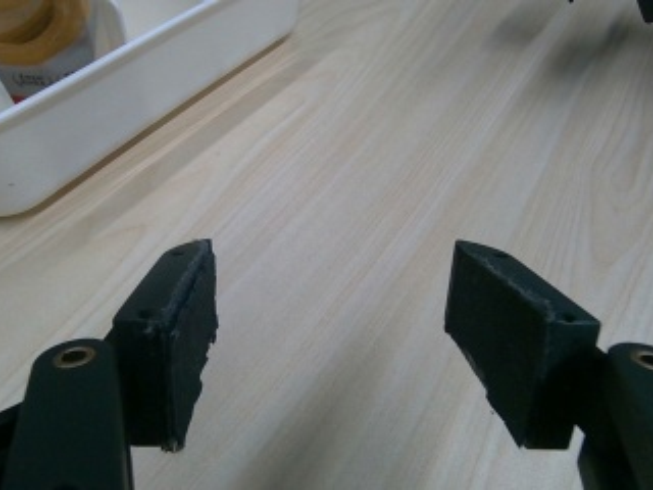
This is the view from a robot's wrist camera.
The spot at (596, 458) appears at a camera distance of 67 millimetres.
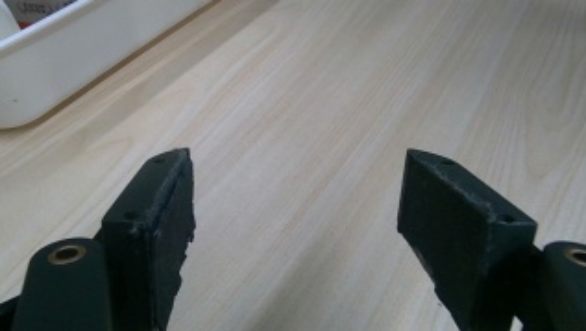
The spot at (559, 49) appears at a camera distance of 262 millimetres.
